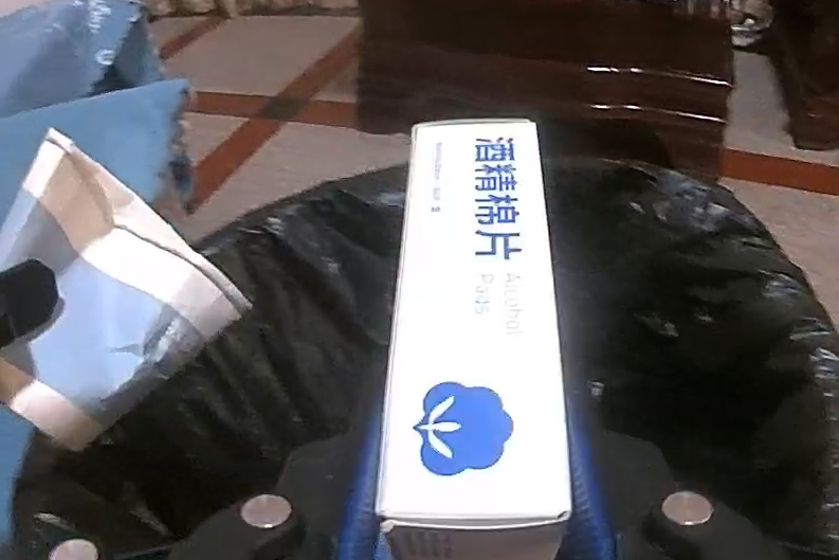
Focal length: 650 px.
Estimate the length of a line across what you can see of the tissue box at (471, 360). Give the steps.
True size ≈ 3.0 cm
Edge pixels: (389, 360), (560, 360)
Size in the image = 560 - 389 = 171 px
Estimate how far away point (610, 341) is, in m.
0.329
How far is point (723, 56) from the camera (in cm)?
114.3
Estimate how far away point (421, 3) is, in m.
1.283
